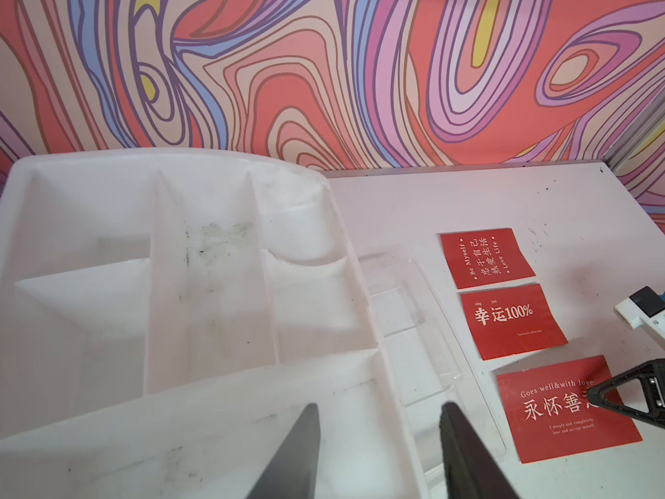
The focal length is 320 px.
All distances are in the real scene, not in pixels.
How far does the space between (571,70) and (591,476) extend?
0.593 m

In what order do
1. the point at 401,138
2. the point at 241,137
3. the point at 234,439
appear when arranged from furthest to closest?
the point at 401,138 → the point at 241,137 → the point at 234,439

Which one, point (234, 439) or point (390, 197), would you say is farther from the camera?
point (390, 197)

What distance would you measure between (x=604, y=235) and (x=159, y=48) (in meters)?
0.772

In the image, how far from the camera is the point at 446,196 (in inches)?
22.22

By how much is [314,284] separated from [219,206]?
0.084 metres

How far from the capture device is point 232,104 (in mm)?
491

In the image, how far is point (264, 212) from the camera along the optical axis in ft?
0.795

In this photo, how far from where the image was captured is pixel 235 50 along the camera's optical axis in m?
0.437

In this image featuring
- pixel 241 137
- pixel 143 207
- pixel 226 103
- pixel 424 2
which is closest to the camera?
pixel 143 207

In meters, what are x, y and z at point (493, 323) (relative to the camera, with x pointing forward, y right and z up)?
(0.436, 0.239, -0.101)

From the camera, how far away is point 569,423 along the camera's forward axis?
366 millimetres

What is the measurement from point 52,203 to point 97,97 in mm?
349

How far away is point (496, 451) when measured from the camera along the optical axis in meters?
0.351

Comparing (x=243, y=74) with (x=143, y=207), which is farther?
(x=243, y=74)

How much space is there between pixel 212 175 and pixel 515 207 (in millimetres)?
548

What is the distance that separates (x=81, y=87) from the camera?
0.453 meters

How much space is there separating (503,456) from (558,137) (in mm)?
605

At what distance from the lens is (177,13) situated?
1.313 ft

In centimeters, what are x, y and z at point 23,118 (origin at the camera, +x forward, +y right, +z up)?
(47.5, -39.5, 16.1)

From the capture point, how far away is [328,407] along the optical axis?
182mm

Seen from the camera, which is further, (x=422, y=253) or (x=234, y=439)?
(x=422, y=253)

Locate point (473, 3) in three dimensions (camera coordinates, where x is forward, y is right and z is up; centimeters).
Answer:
(41.3, 20.0, 32.6)
